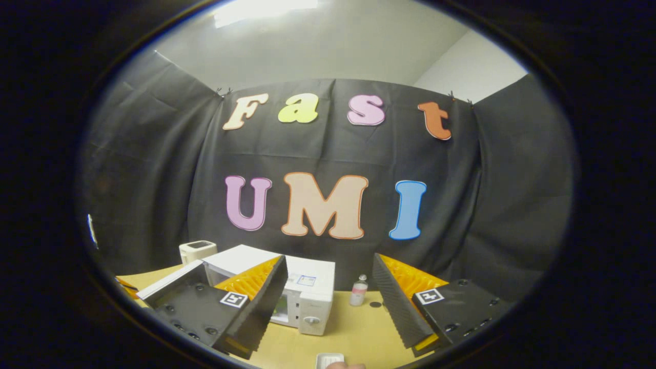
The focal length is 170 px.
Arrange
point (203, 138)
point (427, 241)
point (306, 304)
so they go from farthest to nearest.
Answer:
point (203, 138)
point (427, 241)
point (306, 304)

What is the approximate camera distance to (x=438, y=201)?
2.226 feet

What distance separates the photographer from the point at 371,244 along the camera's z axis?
685 millimetres

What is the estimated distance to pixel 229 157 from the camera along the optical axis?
2.603 feet

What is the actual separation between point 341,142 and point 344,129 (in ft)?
0.268

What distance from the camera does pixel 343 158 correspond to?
0.744 metres

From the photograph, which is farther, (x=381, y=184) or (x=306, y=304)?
(x=381, y=184)

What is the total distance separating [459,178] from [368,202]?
0.515 metres

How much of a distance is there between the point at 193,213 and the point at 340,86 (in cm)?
125.9

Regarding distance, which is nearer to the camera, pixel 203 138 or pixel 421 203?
pixel 421 203

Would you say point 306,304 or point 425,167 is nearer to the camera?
point 306,304

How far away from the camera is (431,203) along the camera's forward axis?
0.684m

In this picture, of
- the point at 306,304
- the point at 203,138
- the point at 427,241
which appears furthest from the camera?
the point at 203,138

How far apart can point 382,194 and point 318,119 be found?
0.530m

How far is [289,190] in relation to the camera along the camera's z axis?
743 millimetres

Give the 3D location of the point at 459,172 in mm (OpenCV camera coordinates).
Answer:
(680, -93, 654)

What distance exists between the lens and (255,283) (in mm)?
90

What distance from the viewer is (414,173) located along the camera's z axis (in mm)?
703

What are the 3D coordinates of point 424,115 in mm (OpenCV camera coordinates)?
(529, -454, 712)

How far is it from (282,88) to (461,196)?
1.254 m

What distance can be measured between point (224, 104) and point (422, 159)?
135.0 cm

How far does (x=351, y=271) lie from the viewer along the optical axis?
678 mm

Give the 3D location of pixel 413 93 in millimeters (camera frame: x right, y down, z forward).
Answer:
(517, -655, 741)
